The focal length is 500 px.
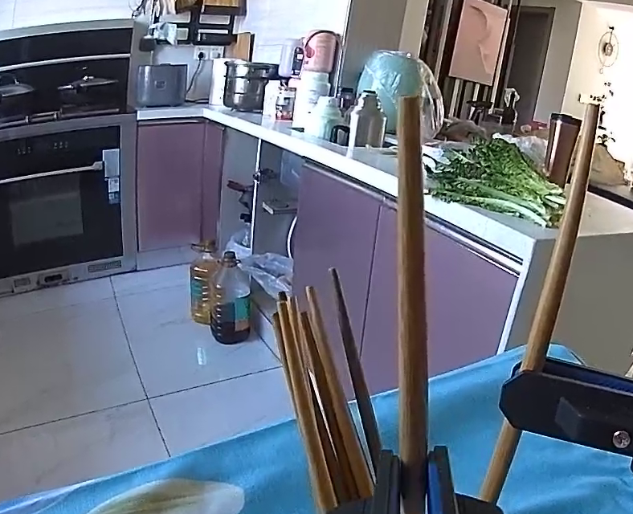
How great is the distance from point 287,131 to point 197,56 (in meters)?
1.41

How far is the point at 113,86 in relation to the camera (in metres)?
2.20

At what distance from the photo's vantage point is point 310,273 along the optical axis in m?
1.46

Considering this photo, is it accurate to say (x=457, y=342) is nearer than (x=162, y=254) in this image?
Yes

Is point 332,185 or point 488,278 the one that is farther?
point 332,185

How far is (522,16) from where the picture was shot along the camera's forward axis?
376.1cm

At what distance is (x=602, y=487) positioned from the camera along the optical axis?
33.2cm

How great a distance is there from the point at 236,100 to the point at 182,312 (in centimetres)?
92.6

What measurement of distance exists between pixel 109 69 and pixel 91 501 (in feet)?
8.02

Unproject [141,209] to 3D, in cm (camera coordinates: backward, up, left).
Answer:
(-229.2, 25.0, 84.9)

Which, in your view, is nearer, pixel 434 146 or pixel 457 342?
pixel 457 342

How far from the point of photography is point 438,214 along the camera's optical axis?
0.89 metres

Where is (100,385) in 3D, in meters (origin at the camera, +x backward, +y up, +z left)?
(-1.552, -0.406, 0.762)

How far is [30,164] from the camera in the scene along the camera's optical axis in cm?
193.4

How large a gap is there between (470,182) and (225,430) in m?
1.02

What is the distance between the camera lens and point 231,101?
2.10m

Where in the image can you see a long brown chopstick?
[408, 261]

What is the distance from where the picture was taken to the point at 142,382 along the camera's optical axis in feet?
5.23
